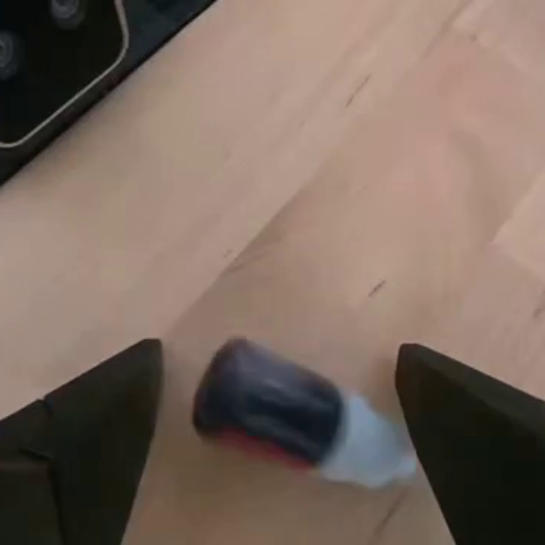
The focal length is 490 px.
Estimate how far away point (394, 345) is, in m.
0.11
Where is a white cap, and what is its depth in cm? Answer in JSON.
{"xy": [368, 447], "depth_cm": 10.0}
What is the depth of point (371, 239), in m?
0.12
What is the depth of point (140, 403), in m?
0.09
